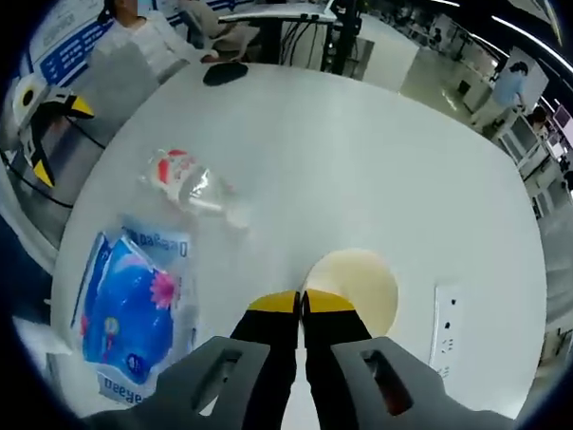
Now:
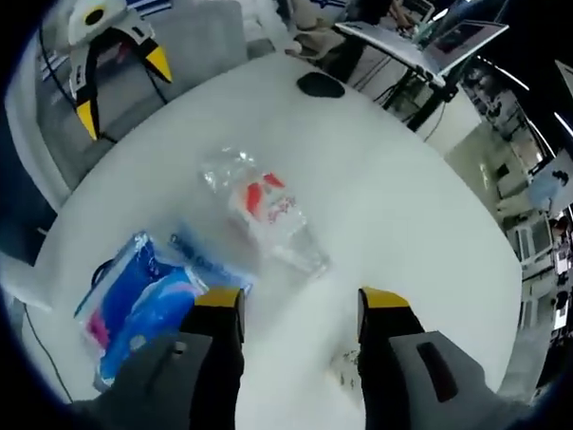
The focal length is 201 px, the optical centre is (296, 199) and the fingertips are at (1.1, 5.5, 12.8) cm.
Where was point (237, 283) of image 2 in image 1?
[176, 247]
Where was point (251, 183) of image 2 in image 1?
[160, 161]
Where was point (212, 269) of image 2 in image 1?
[153, 241]
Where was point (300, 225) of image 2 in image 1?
[210, 178]
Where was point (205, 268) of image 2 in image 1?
[148, 243]
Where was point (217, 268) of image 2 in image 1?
[155, 238]
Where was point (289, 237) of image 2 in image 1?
[202, 189]
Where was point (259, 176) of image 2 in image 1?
[165, 154]
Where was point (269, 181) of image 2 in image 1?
[173, 154]
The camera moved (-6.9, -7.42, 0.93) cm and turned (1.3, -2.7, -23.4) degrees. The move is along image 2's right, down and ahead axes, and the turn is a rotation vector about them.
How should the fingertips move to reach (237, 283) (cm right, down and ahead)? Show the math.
Match in image 1: (176, 247)
Lens distortion: too large to triangulate
Estimated depth ≈ 16.3 cm
Right of the camera ≈ -5.3 cm
Down from the camera ≈ 7.4 cm
Offset = (right, down, depth) - fingertips = (-5.3, 7.4, 16.3) - (1.1, 5.5, 12.8) = (-6.4, 1.9, 3.5) cm
Is that point where the fingertips would close? no
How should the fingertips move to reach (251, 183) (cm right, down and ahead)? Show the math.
Match in image 1: (160, 161)
Lens distortion: too large to triangulate
Estimated depth ≈ 17.3 cm
Right of the camera = (x - centre x) * depth / focal length = (251 - 296) * 17.3 / 201 = -3.9 cm
Down from the camera = (y - centre y) * depth / focal length = (183 - 199) * 17.3 / 201 = -1.4 cm
Offset = (right, down, depth) - fingertips = (-3.9, -1.4, 17.3) - (1.1, 5.5, 12.8) = (-5.0, -6.9, 4.5) cm
Is that point where the fingertips would close? no
